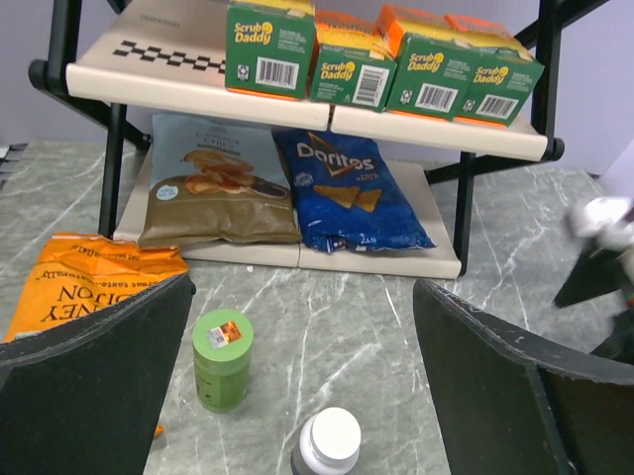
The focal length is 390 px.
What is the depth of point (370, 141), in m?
0.679
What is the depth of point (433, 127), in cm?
37.7
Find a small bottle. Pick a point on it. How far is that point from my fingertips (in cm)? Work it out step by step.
Where the fingertips would meet: pixel (300, 286), depth ~ 14.9 cm
Small bottle: pixel (327, 449), depth ~ 28.9 cm
Ahead = object depth - fingertip depth = 28.9 - 14.9 = 14.0 cm
Right of the fingertips ~ 1.5 cm
Down from the fingertips ~ 14.0 cm
Total distance = sqrt(ahead**2 + right**2 + down**2) = sqrt(14.0**2 + 1.5**2 + 14.0**2) = 19.9 cm
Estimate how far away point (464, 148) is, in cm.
39.3
